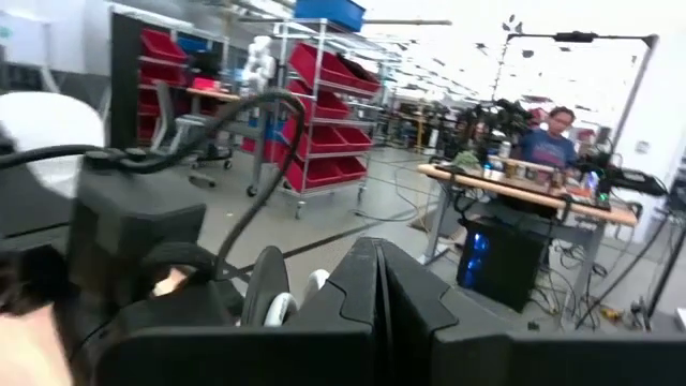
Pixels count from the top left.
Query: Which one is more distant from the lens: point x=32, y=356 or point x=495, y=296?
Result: Point x=495, y=296.
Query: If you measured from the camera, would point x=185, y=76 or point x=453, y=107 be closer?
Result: Point x=185, y=76.
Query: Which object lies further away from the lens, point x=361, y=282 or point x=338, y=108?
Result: Point x=338, y=108.
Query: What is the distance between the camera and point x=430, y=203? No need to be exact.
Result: Around 4.2 m.
